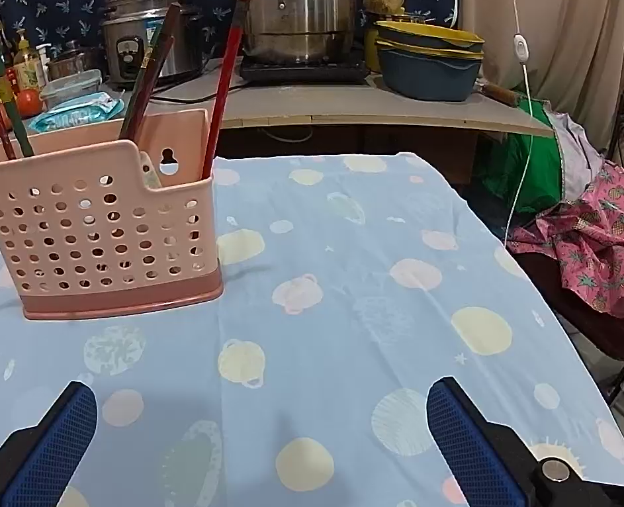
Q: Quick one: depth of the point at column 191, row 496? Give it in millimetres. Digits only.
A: 198
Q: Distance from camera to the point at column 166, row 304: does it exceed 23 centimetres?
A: yep
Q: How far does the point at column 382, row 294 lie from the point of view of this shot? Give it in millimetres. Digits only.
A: 343
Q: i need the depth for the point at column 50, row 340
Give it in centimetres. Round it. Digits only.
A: 28
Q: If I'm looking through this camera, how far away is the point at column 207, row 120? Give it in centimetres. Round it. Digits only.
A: 30
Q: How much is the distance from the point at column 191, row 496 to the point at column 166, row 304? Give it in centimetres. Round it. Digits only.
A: 17
